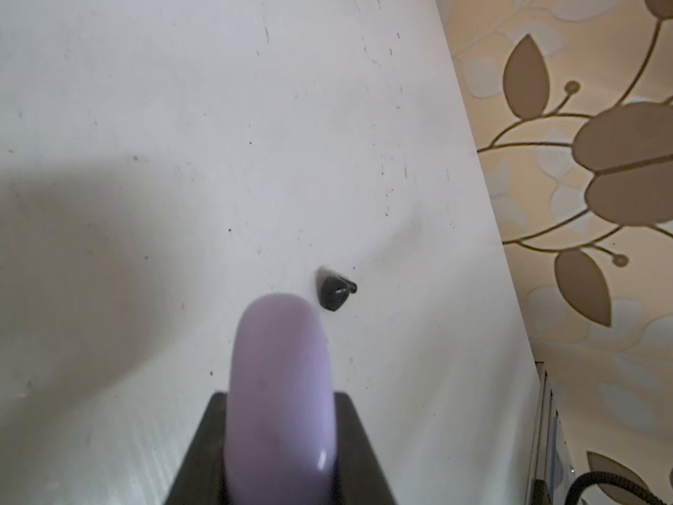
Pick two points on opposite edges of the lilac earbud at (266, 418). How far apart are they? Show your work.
Real size ≈ 1.9 cm
Endpoints: (226, 418), (335, 418)
Size in the image = 335 − 226 = 109 px
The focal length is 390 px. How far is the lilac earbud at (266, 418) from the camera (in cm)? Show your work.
Distance from the camera = focal length × real size ÷ size in the image = 390 × 1.9 ÷ 109 = 6.8 cm
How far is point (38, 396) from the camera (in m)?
0.100
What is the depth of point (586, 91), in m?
0.527
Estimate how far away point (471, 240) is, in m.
0.437
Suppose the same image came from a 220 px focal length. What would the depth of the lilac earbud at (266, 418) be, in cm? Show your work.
Distance from the camera = focal length × real size ÷ size in the image = 220 × 1.9 ÷ 109 = 3.8 cm
